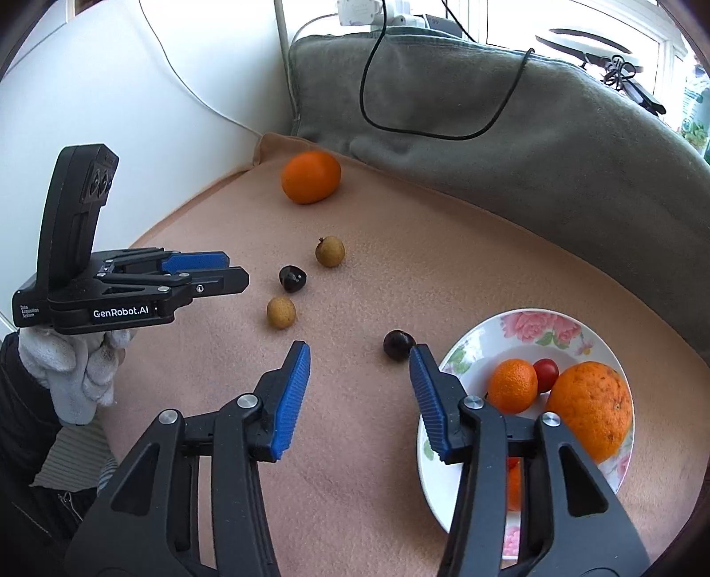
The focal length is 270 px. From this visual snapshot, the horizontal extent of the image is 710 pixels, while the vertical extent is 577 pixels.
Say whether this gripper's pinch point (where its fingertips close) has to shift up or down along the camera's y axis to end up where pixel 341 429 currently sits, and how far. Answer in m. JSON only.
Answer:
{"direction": "down", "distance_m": 0.062}

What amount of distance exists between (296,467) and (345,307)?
0.133m

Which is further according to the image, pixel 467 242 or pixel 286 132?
pixel 286 132

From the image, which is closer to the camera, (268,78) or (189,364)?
(189,364)

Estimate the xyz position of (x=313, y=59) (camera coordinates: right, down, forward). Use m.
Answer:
(-0.061, -0.314, 0.292)

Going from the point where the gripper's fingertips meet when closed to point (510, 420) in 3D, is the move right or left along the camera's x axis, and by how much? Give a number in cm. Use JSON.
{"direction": "right", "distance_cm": 4.8}

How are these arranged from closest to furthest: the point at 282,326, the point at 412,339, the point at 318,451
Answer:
the point at 318,451 < the point at 412,339 < the point at 282,326

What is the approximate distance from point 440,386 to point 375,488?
0.108 m

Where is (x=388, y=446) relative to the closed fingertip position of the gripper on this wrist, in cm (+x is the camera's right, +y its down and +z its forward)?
(2.0, 7.1, 2.4)

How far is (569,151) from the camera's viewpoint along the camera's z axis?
6.20 inches

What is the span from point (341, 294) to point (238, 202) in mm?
222

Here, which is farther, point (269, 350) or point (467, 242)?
point (467, 242)

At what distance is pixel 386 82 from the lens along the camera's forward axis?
9.52 inches

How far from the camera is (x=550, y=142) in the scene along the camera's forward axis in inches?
6.56

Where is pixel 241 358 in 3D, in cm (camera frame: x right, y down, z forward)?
(-9.3, 6.3, 20.1)

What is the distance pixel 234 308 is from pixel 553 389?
26.4cm

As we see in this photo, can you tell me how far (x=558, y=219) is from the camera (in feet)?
0.668

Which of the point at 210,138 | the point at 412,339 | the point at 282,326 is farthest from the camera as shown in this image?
the point at 210,138

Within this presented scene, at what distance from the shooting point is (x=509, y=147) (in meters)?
0.199

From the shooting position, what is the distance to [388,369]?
0.190 metres

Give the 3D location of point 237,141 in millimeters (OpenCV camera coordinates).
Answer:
(-190, -222, 366)

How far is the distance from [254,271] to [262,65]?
33.4 cm

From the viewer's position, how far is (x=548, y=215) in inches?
8.22

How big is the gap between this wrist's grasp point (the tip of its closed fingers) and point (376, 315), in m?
0.092

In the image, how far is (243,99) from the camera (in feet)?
1.076

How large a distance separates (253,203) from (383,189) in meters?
0.173

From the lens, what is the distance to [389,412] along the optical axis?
169 mm
